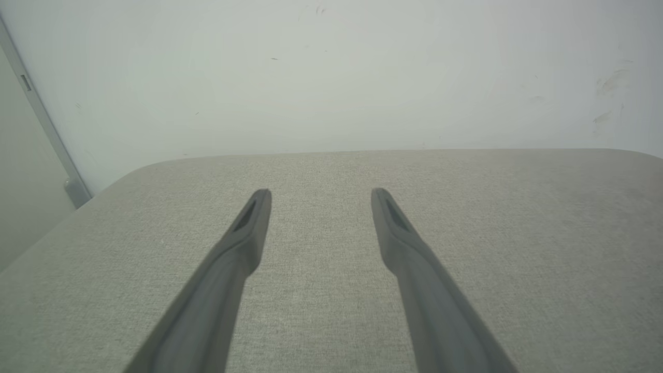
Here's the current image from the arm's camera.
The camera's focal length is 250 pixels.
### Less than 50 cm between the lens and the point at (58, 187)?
No.

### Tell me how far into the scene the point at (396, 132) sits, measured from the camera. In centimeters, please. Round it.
About 66 cm.

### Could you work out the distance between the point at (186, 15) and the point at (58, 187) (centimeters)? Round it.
About 61 cm.

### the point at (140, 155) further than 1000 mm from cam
No.

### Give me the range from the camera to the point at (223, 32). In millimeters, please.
About 543 mm.

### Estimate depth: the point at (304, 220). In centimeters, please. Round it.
About 30 cm.

